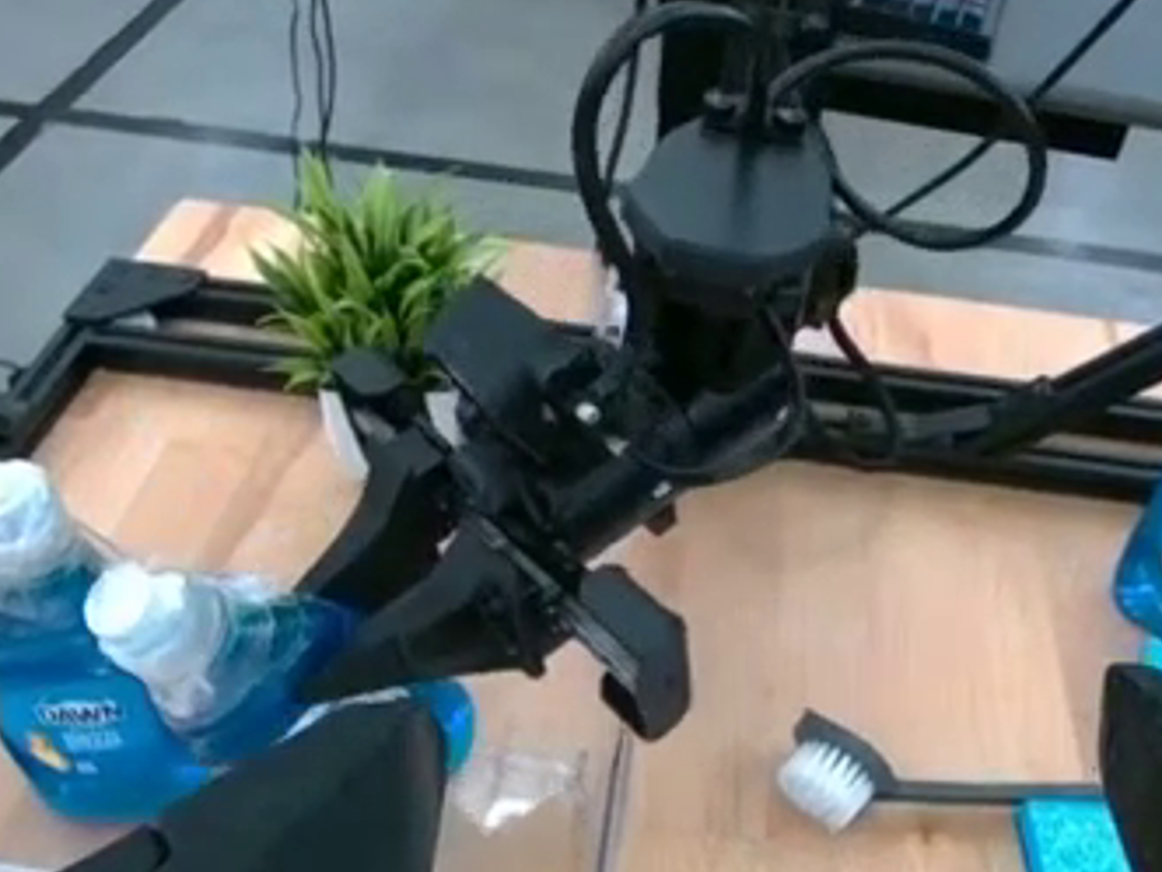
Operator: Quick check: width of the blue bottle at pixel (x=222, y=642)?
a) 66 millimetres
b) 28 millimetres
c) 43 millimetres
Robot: a) 66 millimetres
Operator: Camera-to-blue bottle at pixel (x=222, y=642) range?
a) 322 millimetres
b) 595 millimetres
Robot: a) 322 millimetres
